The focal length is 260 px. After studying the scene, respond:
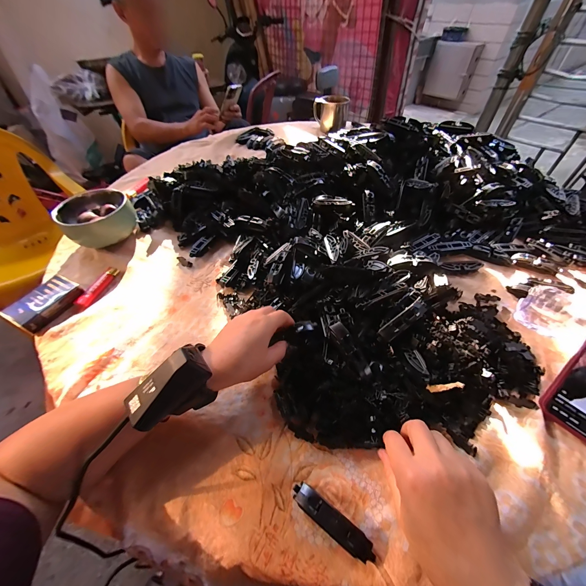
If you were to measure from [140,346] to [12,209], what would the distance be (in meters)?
1.403

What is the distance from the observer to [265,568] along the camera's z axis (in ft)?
0.726

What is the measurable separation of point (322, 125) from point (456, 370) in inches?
35.07

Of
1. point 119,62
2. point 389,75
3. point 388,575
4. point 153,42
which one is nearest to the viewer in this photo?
point 388,575

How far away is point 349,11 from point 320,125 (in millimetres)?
1797

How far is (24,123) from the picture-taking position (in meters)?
1.702

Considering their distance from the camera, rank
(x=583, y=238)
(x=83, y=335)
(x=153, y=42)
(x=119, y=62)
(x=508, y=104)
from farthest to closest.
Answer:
(x=508, y=104), (x=153, y=42), (x=119, y=62), (x=583, y=238), (x=83, y=335)

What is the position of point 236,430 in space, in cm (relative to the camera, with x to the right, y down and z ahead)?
(-6.4, 15.6, 29.2)

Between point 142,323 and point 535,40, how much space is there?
92.51 inches

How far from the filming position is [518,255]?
0.459 m

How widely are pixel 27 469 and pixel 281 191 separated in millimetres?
507

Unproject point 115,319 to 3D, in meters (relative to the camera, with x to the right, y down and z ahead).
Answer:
(-0.264, 0.039, 0.382)

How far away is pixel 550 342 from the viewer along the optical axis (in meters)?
0.358

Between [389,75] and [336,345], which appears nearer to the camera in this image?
[336,345]

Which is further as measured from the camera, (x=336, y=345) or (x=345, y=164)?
(x=345, y=164)

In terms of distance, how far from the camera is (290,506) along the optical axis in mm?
247

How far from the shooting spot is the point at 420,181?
1.633 ft

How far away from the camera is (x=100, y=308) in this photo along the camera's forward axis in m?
0.397

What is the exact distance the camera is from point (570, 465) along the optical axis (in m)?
0.270

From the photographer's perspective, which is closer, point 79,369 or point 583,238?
point 79,369

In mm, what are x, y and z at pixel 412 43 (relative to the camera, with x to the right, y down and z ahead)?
(925, -1940, 1999)

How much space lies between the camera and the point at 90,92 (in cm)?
134.2

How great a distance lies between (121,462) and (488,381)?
0.417 meters
